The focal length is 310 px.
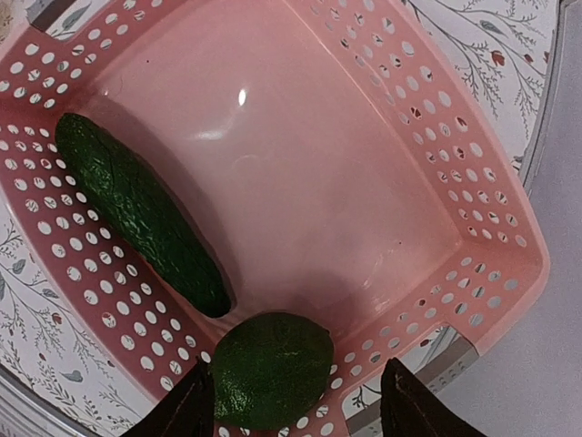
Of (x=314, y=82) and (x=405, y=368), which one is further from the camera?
(x=314, y=82)

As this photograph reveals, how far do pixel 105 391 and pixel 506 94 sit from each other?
42.9 centimetres

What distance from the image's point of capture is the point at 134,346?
13.7 centimetres

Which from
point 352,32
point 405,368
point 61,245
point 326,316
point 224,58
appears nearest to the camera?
point 405,368

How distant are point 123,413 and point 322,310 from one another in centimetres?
20.9

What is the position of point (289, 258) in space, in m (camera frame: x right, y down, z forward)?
(-0.002, 0.027, 0.201)

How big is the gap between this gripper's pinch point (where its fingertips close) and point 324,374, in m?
0.076

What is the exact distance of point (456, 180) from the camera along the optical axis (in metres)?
0.169

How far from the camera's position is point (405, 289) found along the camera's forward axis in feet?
0.684

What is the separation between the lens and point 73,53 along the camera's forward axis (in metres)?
0.143

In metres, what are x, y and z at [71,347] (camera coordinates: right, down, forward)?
(-0.191, 0.113, 0.205)

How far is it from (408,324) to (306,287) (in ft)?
0.238

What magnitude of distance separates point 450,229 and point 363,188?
0.074m

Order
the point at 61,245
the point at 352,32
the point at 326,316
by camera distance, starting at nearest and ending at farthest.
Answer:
the point at 61,245
the point at 352,32
the point at 326,316

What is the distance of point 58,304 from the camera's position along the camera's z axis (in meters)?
0.201

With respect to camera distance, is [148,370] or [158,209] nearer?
[148,370]

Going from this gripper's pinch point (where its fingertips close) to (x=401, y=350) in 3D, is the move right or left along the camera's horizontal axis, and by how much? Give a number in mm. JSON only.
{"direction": "right", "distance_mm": 65}

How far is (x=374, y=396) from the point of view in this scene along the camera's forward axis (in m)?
0.151

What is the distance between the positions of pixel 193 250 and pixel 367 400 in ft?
0.433

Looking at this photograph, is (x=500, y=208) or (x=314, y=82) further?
(x=314, y=82)

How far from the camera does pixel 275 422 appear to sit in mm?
141

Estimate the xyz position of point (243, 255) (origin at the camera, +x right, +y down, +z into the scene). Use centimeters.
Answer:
(-3.2, 2.5, 19.9)

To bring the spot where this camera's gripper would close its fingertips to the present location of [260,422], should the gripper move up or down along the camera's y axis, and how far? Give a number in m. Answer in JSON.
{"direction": "down", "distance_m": 0.057}

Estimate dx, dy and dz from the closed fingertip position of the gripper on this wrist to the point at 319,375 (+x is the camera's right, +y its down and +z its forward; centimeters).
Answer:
(1.4, 3.5, 6.2)

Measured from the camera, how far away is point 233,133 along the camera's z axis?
0.191 m

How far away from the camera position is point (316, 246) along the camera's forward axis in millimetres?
201

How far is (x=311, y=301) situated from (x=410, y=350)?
7.4 centimetres
